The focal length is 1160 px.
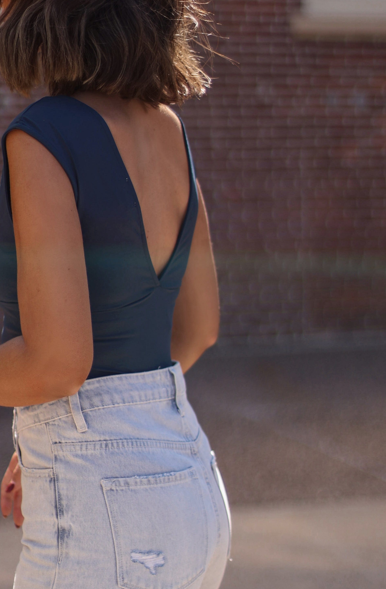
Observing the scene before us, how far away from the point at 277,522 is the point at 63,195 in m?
3.54

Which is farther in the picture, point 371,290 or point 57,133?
point 371,290

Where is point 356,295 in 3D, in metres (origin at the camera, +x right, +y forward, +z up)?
(1.37, 9.86, -0.01)

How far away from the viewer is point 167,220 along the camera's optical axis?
5.69 ft

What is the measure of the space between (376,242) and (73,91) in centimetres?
834

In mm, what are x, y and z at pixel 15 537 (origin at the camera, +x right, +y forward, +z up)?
(-710, 4628, -975)

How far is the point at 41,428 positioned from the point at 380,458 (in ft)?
14.7

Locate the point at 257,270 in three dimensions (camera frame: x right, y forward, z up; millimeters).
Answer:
(530, 9561, 197)

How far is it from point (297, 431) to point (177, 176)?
492 cm

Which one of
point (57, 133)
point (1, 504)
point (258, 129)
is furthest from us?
point (258, 129)

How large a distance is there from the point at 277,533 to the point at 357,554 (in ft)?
1.25

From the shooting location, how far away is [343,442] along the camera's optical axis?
20.6 feet

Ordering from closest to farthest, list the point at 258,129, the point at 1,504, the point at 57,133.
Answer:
the point at 57,133 < the point at 1,504 < the point at 258,129

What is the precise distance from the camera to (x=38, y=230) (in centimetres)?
155

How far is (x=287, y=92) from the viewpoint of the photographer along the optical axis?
9.48 meters

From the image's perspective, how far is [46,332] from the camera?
156 cm

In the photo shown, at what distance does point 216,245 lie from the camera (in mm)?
9354

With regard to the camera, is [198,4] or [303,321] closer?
[198,4]

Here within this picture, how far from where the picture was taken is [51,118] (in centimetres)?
159

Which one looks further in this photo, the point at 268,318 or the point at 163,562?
the point at 268,318

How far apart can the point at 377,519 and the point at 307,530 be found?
346 millimetres

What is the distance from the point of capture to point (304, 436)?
6.44 m

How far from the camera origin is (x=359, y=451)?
610cm
